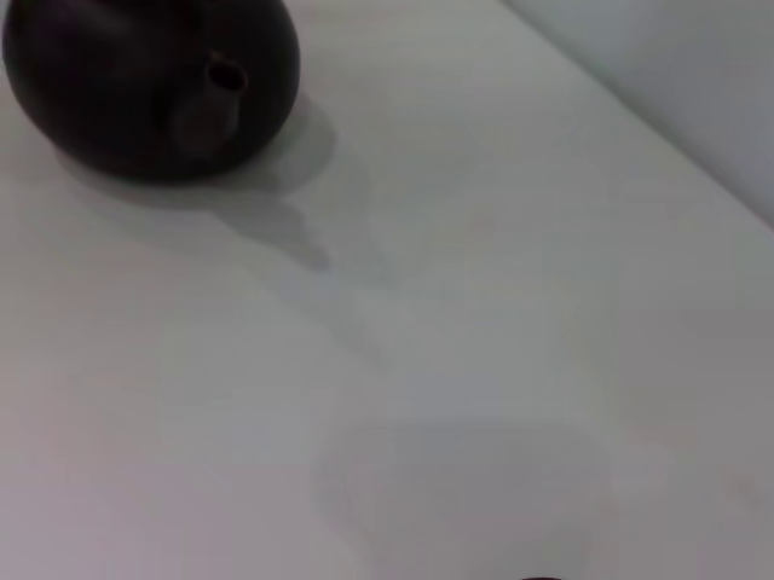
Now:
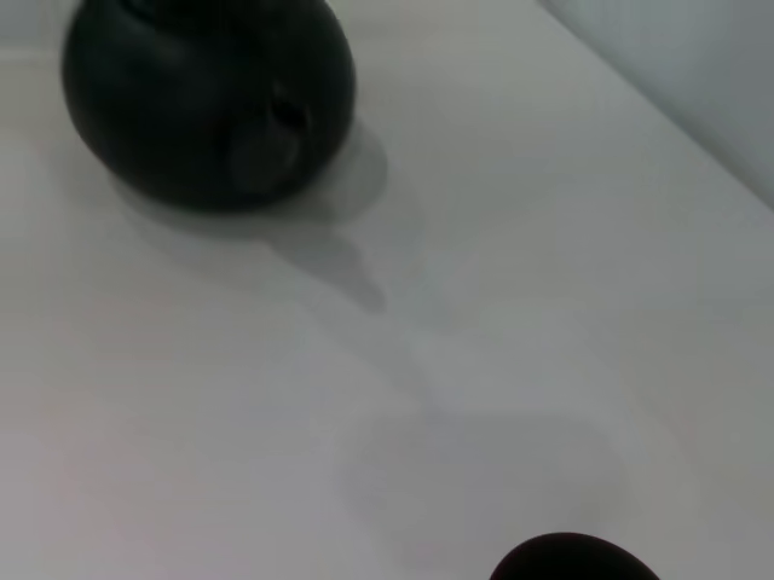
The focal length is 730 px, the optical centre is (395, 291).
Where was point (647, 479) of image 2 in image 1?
[583, 424]
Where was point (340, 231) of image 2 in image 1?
[287, 201]
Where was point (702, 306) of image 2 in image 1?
[639, 265]
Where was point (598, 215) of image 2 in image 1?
[541, 183]
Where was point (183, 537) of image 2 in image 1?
[125, 489]
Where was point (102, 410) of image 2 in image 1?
[45, 372]
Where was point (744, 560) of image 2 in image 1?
[676, 497]
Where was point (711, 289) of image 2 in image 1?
[649, 250]
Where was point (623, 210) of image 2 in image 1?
[565, 179]
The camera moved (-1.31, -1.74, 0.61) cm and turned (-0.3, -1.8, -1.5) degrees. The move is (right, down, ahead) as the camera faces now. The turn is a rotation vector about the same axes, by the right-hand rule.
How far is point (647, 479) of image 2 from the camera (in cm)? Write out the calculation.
Match in image 1: (583, 424)
Lens distortion: small
Without the rotation = (583, 424) rotated by (0.3, 1.8, 1.5) degrees = (604, 426)
Shift in y = 426 − 479 = -53 px
Pixels from centre = 426 − 291 = 135 px
Depth = (focal length × move down − pixels from centre × move ahead) / shift = (730 × (-1.74) − 135 × 0.61) / (-53) = (-1270.2 − 82.35) / (-53) = -1352.55 / (-53) = 25.5 cm
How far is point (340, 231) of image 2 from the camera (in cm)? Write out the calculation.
Match in image 1: (287, 201)
Lens distortion: small
Without the rotation = (287, 201) rotated by (0.3, 1.8, 1.5) degrees = (313, 195)
Shift in y = 195 − 231 = -36 px
Pixels from centre = 195 − 291 = -96 px
Depth = (focal length × move down − pixels from centre × move ahead) / shift = (730 × (-1.74) − (-96) × 0.61) / (-36) = (-1270.2 − (-58.56)) / (-36) = -1211.64 / (-36) = 33.7 cm
